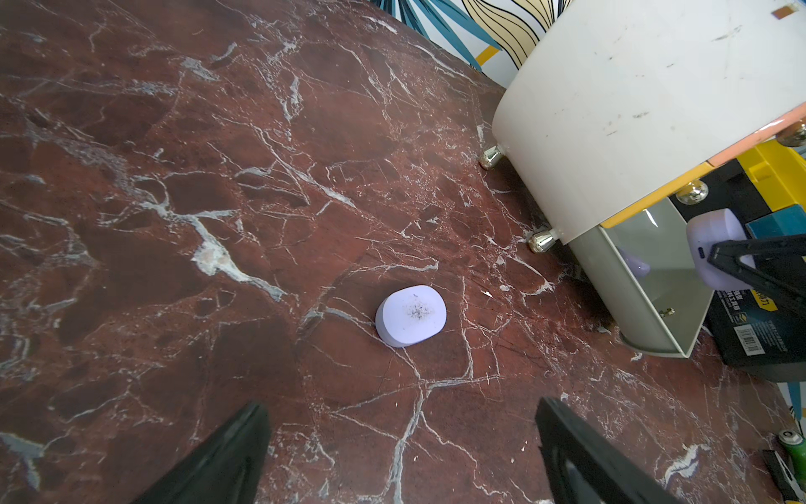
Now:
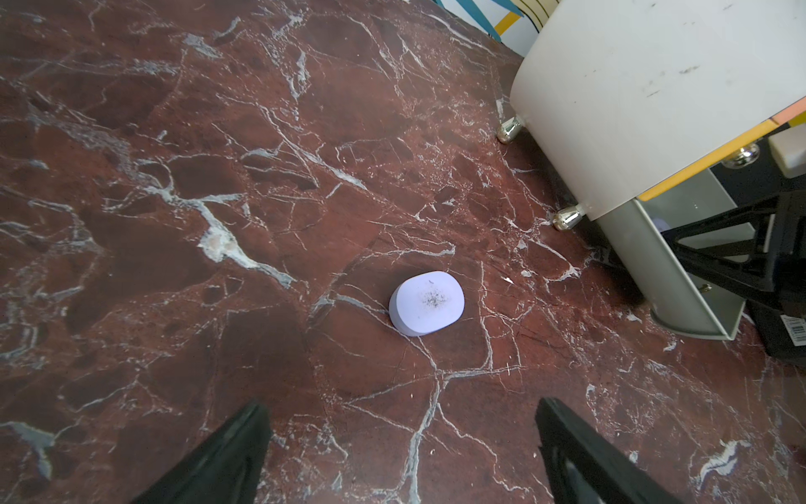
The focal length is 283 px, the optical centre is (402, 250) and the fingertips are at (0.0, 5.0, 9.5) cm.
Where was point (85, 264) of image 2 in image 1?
[79, 276]
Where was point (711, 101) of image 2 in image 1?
[659, 143]
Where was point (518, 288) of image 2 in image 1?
[497, 302]
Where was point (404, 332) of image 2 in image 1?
[389, 343]
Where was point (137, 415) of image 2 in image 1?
[128, 425]
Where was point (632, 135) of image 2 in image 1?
[595, 166]
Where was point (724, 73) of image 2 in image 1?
[669, 120]
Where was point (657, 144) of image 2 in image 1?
[616, 175]
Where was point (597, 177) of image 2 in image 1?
[567, 204]
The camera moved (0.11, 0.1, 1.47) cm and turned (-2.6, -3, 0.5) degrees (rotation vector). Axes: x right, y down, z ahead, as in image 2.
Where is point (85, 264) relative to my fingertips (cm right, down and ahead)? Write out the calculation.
Match in image 1: (79, 276)
Lens distortion: small
Corrected for the turn = (79, 276) rotated by (2.6, 3, -0.5) degrees = (112, 265)
Disparity in x = 112 - 85 = 27 px
Pixels from centre = 112 - 402 = -290 px
Depth = (focal length * move right - pixels from centre * move ahead) / disparity = (283 * 0.11 - (-290) * 1.47) / 27 = (31.13 - (-426.3)) / 27 = 457.43 / 27 = 16.9 cm
Right of the camera = (x - centre x) * depth / focal length = (85 - 402) * 16.9 / 283 = -18.9 cm
Down from the camera = (y - centre y) * depth / focal length = (264 - 250) * 16.9 / 283 = 0.8 cm
Offset = (right, down, depth) - fingertips = (-18.9, 0.8, 16.9) - (0.0, 5.0, 9.5) = (-18.9, -4.2, 7.4) cm
Is that point where the fingertips would close? no
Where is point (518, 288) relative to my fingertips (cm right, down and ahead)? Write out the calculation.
Match in image 1: (497, 302)
Lens distortion: small
Corrected for the turn = (497, 302) rotated by (2.6, 3, -0.5) degrees = (513, 289)
Disparity in x = 513 - 518 = -5 px, too small to triangulate
Estimated depth ~ 28.3 cm
Right of the camera ~ 11.6 cm
Down from the camera ~ 3.6 cm
Offset = (right, down, depth) - fingertips = (11.6, 3.6, 28.3) - (0.0, 5.0, 9.5) = (11.6, -1.4, 18.8) cm
Is that point where the fingertips would close? no
